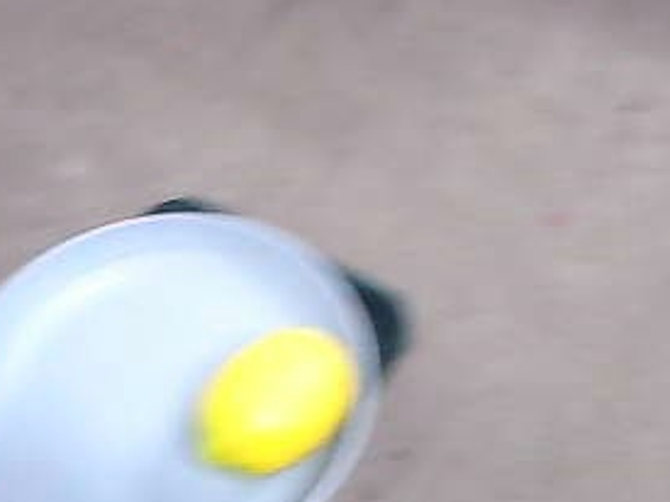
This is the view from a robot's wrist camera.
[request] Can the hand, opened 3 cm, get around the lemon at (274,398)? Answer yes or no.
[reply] No.
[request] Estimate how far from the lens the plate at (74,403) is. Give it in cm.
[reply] The depth is 54.7 cm.
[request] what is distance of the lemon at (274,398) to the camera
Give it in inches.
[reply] Approximately 19.0 in.
